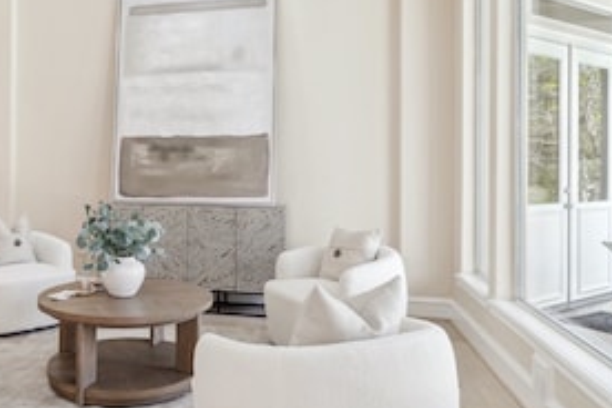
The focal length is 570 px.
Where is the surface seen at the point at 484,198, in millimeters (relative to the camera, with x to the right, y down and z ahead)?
(1208, -59, 4535)

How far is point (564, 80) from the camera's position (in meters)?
3.42

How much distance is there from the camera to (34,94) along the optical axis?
5014mm

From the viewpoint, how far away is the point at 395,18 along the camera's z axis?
489cm

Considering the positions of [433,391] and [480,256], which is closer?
[433,391]

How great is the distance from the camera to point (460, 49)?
181 inches

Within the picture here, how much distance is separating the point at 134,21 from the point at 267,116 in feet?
4.95

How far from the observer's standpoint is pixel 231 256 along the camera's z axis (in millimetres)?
4736

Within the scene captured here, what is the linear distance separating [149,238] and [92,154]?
2.31 metres

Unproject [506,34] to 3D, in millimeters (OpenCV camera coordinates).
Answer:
(1115, -1010, 3657)

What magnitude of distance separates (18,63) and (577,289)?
15.6 ft

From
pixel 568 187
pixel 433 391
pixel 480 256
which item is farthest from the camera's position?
pixel 480 256

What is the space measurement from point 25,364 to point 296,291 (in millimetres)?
1694

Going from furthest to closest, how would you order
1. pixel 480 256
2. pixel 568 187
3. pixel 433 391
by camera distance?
pixel 480 256 > pixel 568 187 > pixel 433 391

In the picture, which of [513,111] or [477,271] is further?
[477,271]

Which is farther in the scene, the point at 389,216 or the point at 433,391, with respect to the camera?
the point at 389,216

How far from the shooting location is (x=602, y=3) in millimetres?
2835

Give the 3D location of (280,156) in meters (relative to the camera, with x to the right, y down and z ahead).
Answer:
(-0.27, -0.42, 4.95)

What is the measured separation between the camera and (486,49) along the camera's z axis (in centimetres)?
434

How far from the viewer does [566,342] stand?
2998 mm

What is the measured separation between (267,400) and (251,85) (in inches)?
139

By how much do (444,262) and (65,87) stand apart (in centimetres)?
364

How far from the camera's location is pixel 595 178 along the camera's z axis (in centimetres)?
325
